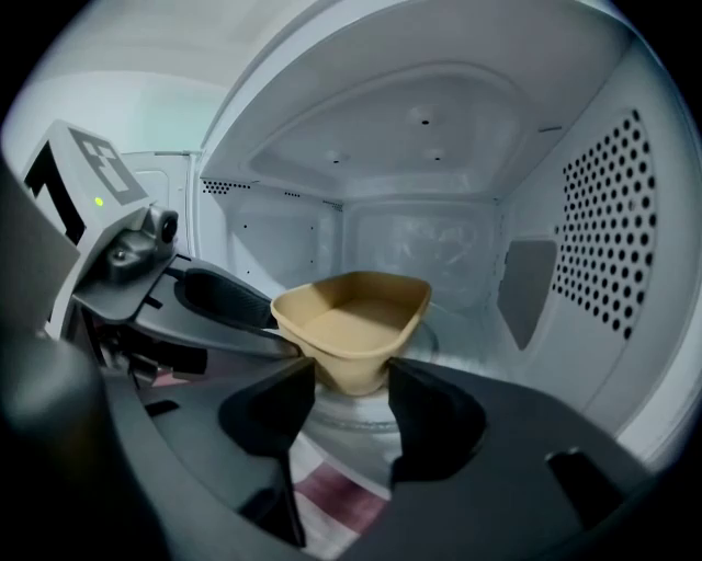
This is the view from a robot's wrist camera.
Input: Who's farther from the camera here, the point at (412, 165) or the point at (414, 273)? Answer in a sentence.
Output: The point at (414, 273) is more distant.
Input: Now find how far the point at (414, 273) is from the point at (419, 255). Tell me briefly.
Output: Around 1.4 inches.
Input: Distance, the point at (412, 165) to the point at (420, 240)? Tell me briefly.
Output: About 5.4 inches, straight-line.
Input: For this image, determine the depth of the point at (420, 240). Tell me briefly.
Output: Roughly 10.9 inches.
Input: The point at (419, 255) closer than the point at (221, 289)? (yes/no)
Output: No.
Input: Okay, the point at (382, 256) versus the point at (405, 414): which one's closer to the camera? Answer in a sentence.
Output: Pretty sure it's the point at (405, 414).
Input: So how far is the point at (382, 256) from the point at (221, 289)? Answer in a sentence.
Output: That's roughly 10.9 inches.
